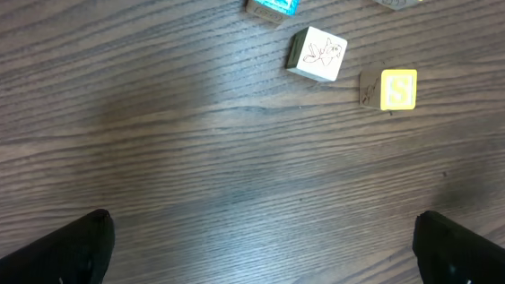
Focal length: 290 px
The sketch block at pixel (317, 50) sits 8 in from the camera.
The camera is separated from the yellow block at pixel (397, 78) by 8 in.
